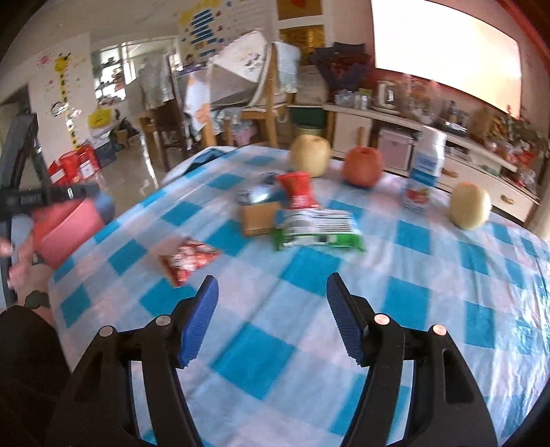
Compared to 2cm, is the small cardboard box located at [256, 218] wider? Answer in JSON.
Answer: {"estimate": true}
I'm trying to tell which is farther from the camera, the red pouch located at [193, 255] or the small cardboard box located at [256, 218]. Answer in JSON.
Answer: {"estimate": "small cardboard box"}
